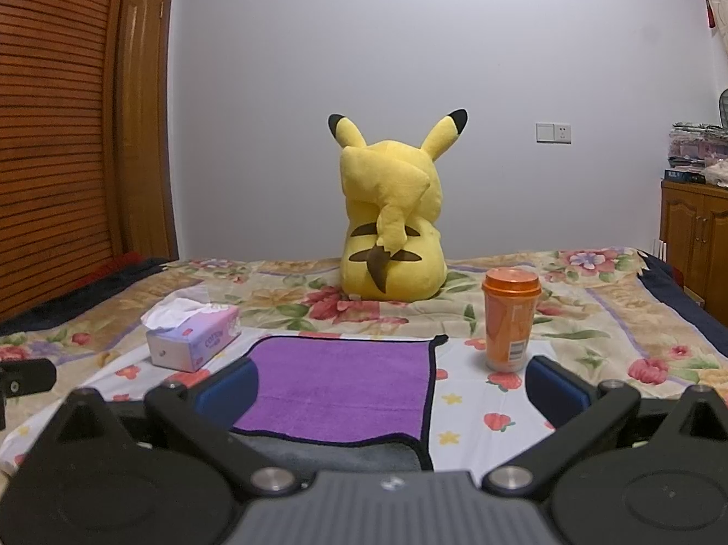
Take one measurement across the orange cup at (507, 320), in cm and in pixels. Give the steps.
True size ~ 6.5 cm
Opposite edges: (485, 320), (533, 320)
Apparent size = 533 - 485 = 48 px
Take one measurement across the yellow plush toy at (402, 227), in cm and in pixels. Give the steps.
True size ~ 35.6 cm
Opposite edges: (399, 142), (406, 301)
Apparent size = sqrt((406 - 399)**2 + (301 - 142)**2) = 159 px
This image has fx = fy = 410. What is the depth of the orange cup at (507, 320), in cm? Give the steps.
Distance = focal length * true size / apparent size = 410 * 6.5 / 48 = 55.5 cm
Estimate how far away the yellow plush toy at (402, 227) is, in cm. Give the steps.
Distance = focal length * true size / apparent size = 410 * 35.6 / 159 = 91.8 cm
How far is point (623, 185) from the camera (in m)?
1.708
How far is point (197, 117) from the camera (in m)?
1.857
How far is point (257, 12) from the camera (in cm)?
168.9
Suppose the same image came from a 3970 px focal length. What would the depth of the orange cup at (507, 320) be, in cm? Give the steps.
Distance = focal length * true size / apparent size = 3970 * 6.5 / 48 = 537.6 cm
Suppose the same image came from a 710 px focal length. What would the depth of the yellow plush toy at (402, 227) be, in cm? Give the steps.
Distance = focal length * true size / apparent size = 710 * 35.6 / 159 = 159.0 cm
